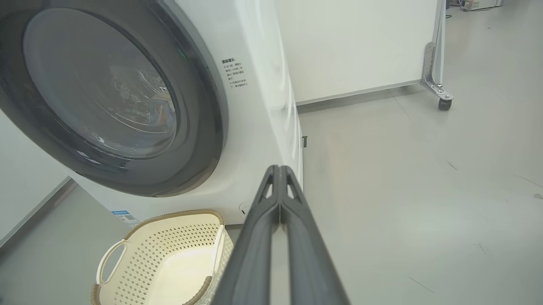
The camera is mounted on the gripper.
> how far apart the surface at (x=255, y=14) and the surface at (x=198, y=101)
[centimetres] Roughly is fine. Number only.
17
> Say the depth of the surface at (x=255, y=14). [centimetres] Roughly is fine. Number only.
33
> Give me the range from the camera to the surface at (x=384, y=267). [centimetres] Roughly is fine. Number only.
43
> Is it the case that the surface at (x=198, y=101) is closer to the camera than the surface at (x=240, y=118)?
yes
